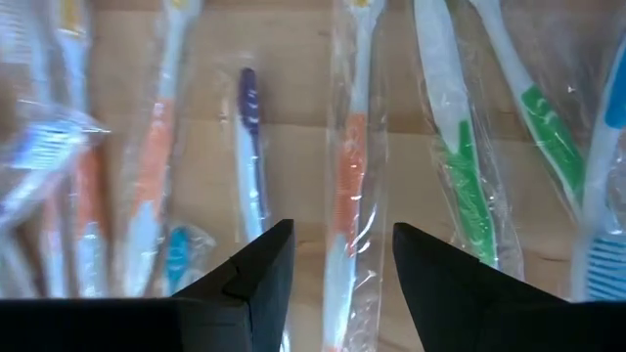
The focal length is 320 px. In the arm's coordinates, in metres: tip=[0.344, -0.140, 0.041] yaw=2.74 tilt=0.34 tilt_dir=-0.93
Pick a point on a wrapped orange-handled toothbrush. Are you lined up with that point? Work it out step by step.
Wrapped orange-handled toothbrush: at (349, 186)
Where the gripper would land: (358, 212)
Offset right in the image ≈ -0.004 m
Offset up in the image ≈ 0.011 m
Image right, in the arm's axes = (cos(yaw), sin(yaw)) = (cos(2.74), sin(2.74)) = (-0.920, 0.391)
Image up, in the arm's axes = (-sin(yaw), cos(yaw)) = (-0.391, -0.920)
Move = offset right × image right + offset up × image up = -0.004 × (-0.920, 0.391) + 0.011 × (-0.391, -0.920) = (-0.001, -0.012) m
New position = tip + move = (0.344, -0.140) + (-0.001, -0.012) = (0.343, -0.152) m
Length of the move = √((-0.001)² + (-0.012)²) = 0.012 m
Lined up (within 0.02 m)? 0.012 < 0.02, so yes
